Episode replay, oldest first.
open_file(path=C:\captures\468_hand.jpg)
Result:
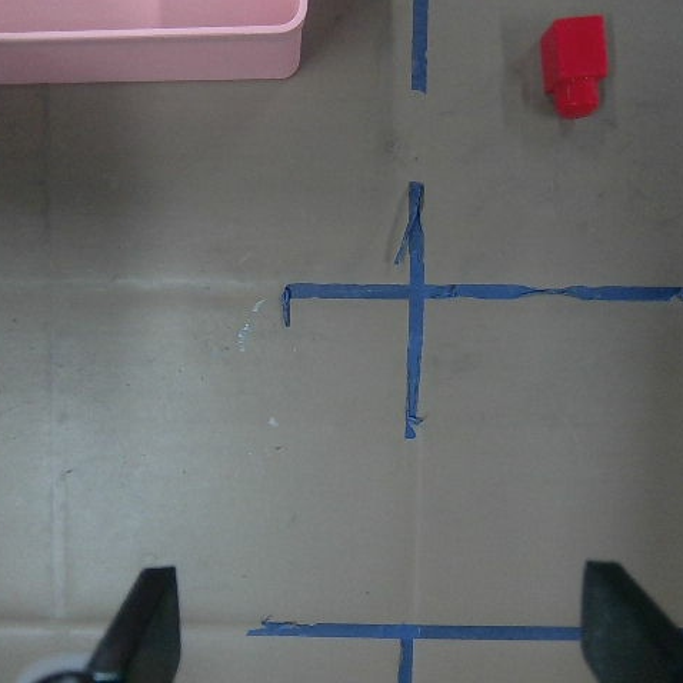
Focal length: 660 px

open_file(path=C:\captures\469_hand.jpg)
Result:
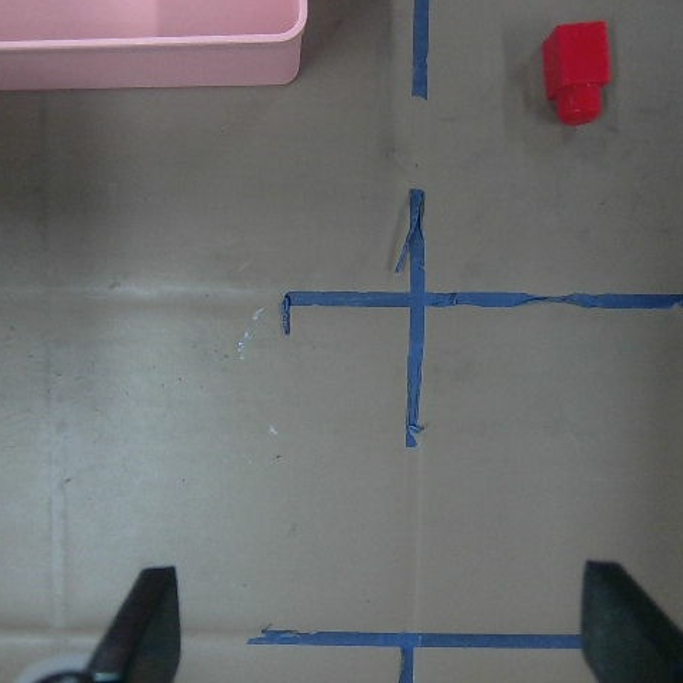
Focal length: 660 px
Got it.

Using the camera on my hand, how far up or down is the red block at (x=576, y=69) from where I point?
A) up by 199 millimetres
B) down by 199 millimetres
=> A) up by 199 millimetres
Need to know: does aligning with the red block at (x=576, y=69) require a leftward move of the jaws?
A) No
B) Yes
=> A) No
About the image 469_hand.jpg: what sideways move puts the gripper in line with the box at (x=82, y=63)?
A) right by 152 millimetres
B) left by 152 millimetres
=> B) left by 152 millimetres
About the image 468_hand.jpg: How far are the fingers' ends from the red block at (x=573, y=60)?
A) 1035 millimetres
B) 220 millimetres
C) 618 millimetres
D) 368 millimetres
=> D) 368 millimetres
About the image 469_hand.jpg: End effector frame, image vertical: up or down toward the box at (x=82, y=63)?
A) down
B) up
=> B) up
